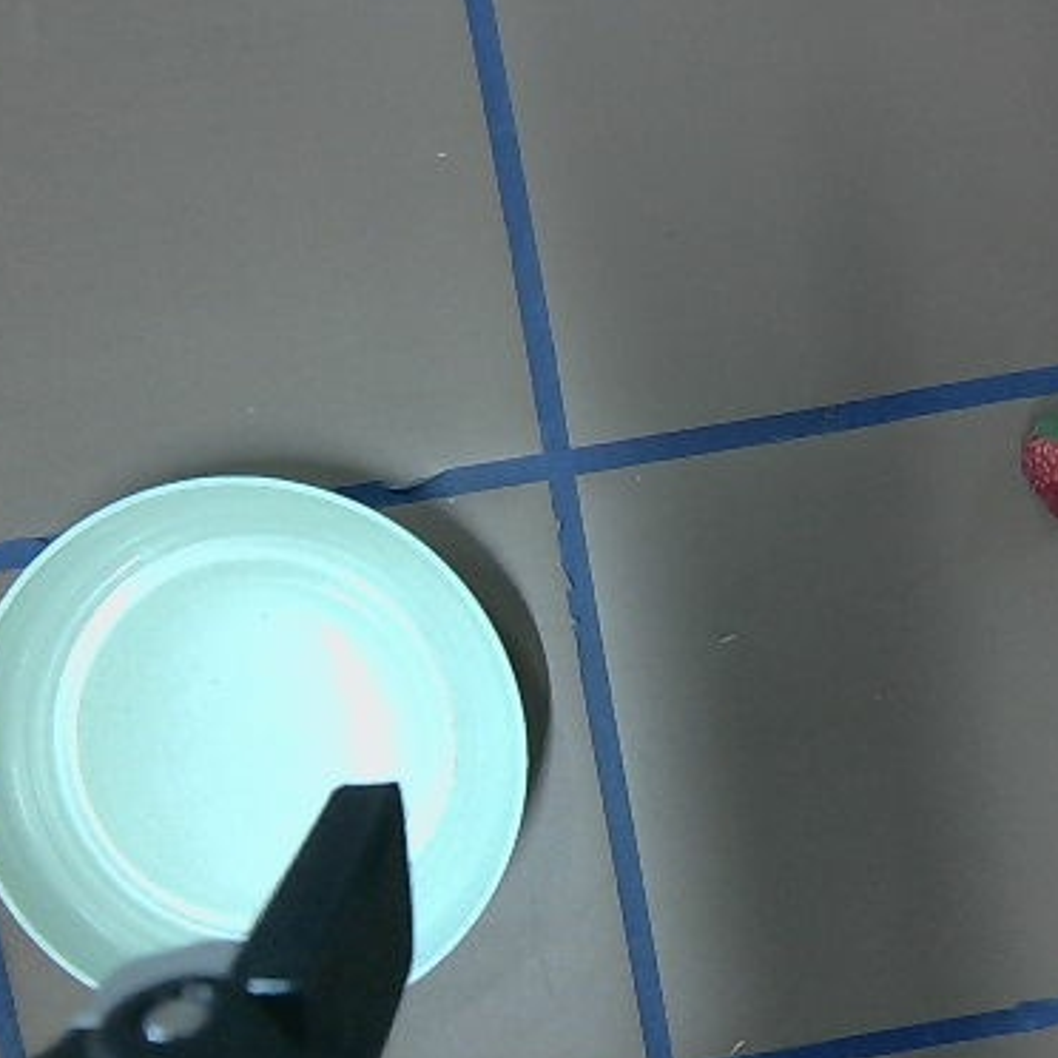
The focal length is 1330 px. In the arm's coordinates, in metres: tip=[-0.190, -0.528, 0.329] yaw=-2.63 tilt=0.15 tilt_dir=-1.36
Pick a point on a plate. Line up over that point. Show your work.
Plate: pixel (226, 649)
Where the gripper would land: (722, 546)
Offset right in the picture ≈ -0.173 m
Offset up in the picture ≈ -0.032 m
Picture right, in the arm's axes = (cos(yaw), sin(yaw)) = (cos(-2.63), sin(-2.63)) = (-0.872, -0.490)
Picture up, in the arm's axes = (-sin(yaw), cos(yaw)) = (0.490, -0.872)
Move = offset right * picture right + offset up * picture up = -0.173 * (-0.872, -0.490) + (-0.032) * (0.490, -0.872) = (0.135, 0.113) m
Goal = tip + move = (-0.190, -0.528) + (0.135, 0.113) = (-0.055, -0.415) m
Distance to move = sqrt(0.135^2 + 0.113^2) = 0.176 m
Lined up before the move (within 0.02 m)? 0.176 >= 0.02, so no
